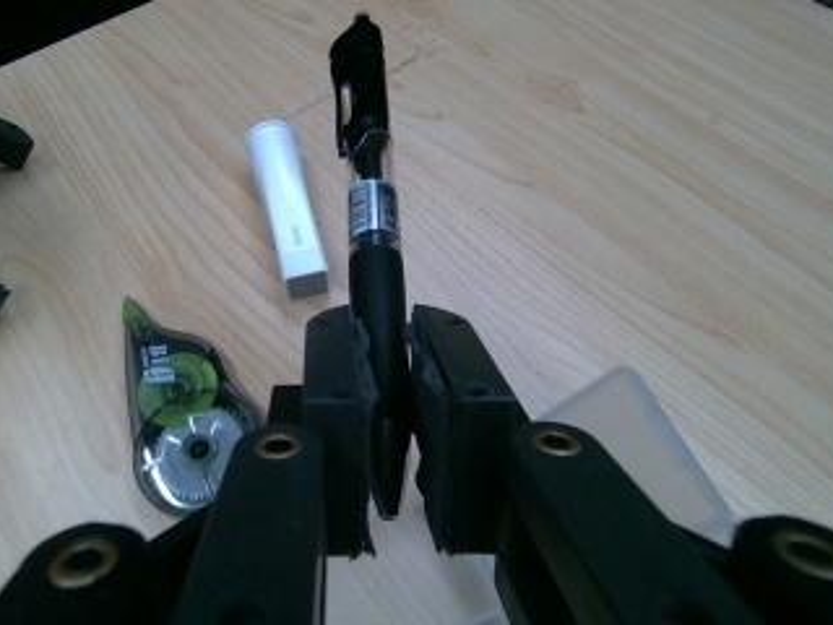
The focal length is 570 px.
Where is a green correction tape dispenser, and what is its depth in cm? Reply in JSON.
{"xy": [193, 415], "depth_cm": 21.0}
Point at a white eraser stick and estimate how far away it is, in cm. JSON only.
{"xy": [272, 139], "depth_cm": 26.9}
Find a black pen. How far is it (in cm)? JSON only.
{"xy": [378, 305], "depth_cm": 10.4}
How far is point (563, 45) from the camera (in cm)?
33.4
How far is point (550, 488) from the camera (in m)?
0.062
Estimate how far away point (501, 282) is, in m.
0.252
